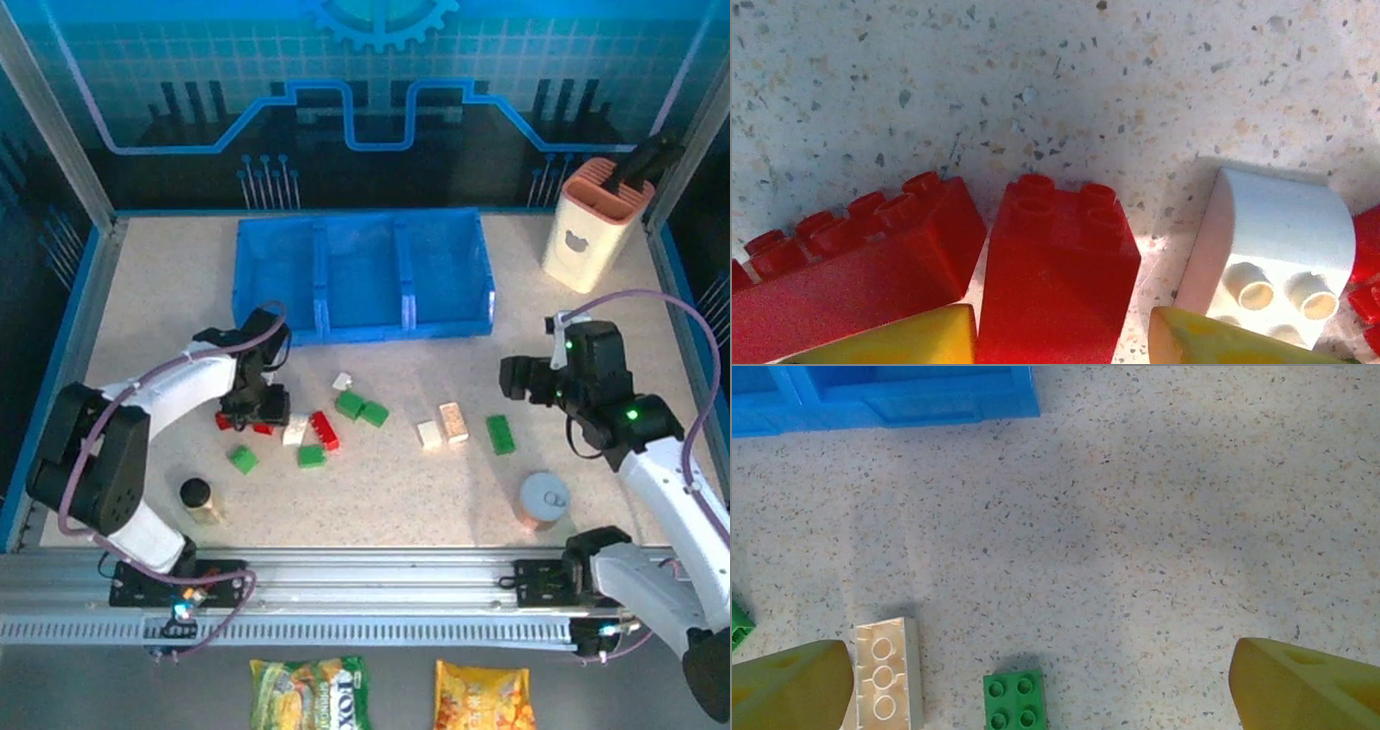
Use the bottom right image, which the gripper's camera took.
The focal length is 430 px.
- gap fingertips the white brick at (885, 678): 7.4 inches.
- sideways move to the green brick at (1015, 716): Left by 0.4 inches.
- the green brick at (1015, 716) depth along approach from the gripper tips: 3.4 inches.
